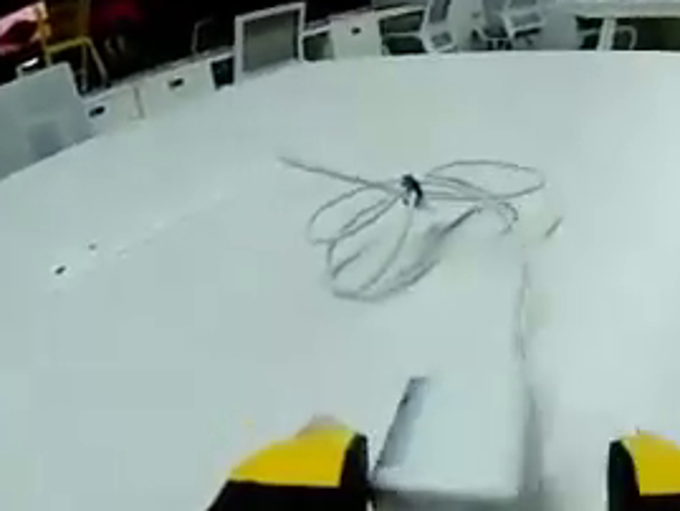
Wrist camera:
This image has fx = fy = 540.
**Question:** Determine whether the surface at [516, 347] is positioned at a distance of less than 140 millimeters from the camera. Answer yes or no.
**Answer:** no

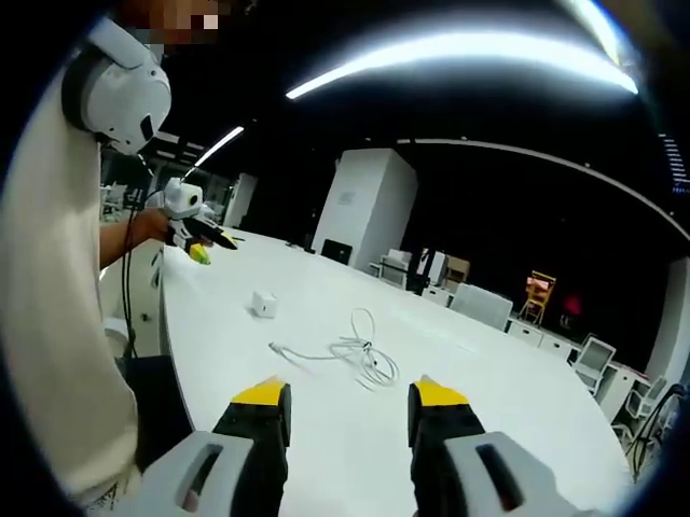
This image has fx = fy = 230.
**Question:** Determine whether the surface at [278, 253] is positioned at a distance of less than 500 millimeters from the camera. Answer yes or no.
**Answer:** no

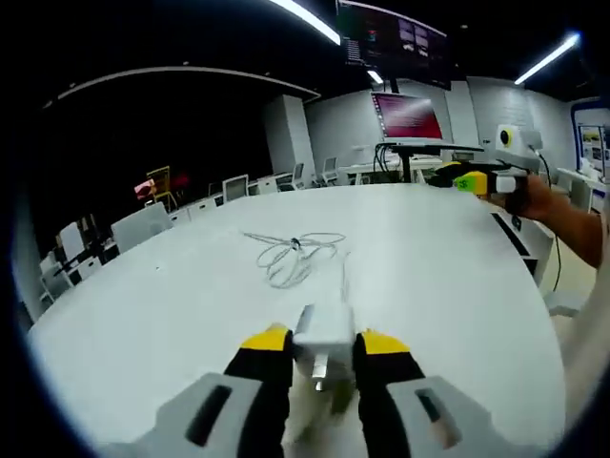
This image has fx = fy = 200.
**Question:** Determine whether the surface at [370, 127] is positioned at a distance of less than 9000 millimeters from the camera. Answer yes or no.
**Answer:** yes

